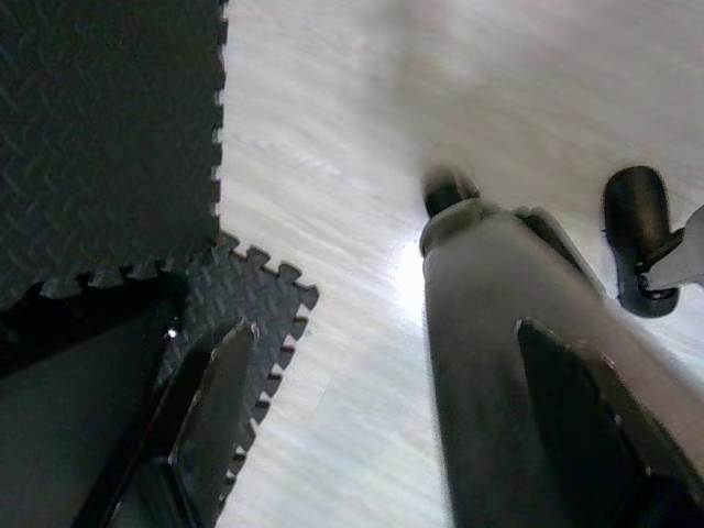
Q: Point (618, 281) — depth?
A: 56cm
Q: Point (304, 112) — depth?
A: 56cm
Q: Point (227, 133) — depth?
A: 58cm
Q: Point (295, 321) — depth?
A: 66cm
